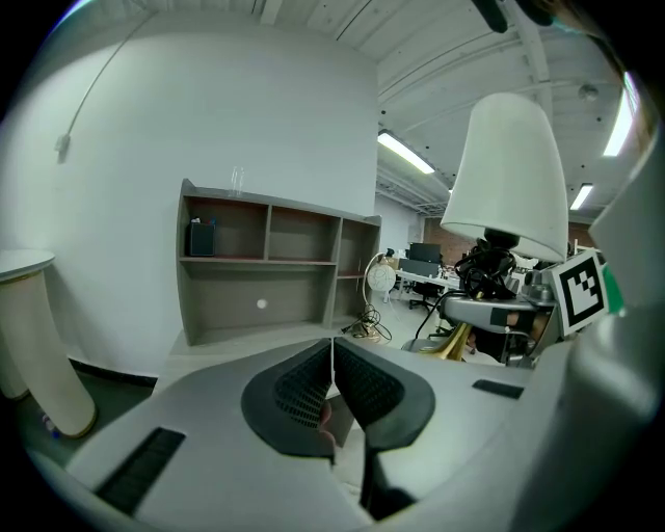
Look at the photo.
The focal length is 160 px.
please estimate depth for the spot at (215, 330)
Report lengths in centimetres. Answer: 57.3 cm
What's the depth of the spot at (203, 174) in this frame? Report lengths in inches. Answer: 19.1 in
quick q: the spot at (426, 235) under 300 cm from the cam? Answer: No
